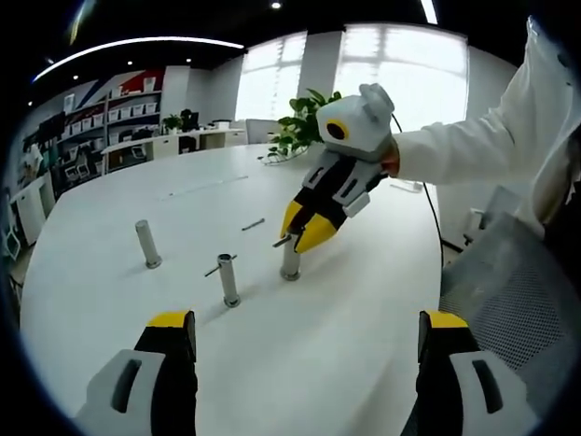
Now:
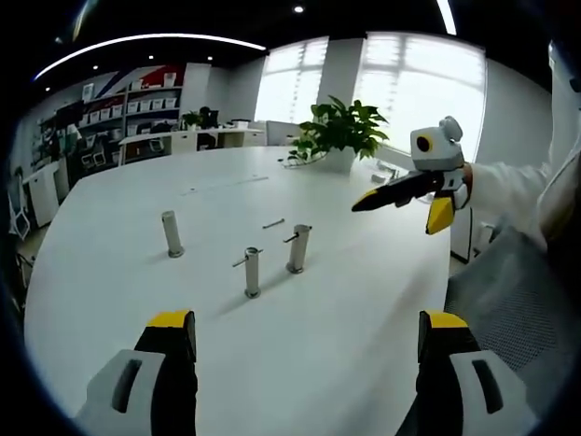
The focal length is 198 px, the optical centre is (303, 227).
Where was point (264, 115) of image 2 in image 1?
[244, 114]
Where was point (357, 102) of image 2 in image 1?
[337, 93]
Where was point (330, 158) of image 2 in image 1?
[311, 152]
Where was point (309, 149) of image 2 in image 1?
[289, 145]
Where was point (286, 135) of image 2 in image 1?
[267, 133]
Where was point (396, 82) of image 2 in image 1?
[377, 73]
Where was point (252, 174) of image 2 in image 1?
[232, 174]
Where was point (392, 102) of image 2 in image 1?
hidden
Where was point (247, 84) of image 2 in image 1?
[227, 84]
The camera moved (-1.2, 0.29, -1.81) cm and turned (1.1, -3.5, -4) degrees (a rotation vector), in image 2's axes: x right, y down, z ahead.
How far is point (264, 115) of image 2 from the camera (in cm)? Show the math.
Same point in image 1: (244, 114)
Lens distortion: too large to triangulate
Depth by eye: about 365.2 cm
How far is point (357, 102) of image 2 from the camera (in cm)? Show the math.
Same point in image 1: (337, 93)
Lens distortion: too large to triangulate
Depth by eye: about 76.7 cm
